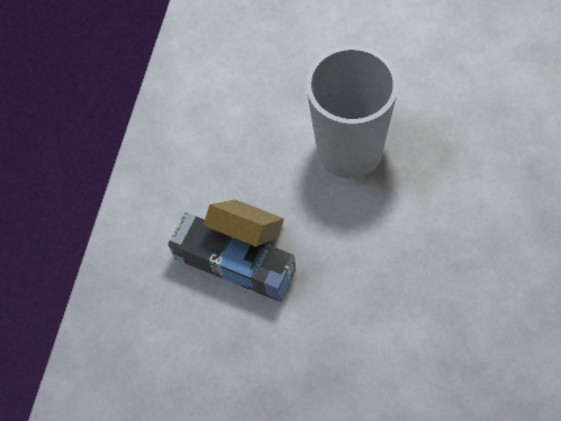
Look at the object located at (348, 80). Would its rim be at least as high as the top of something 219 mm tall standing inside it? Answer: No.
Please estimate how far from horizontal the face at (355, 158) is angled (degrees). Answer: 86
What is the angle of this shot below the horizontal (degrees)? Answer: 64
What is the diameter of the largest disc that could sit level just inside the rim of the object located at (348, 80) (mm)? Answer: 77
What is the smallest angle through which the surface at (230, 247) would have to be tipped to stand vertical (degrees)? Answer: 90
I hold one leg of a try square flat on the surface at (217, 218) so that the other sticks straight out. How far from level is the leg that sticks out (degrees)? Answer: 58
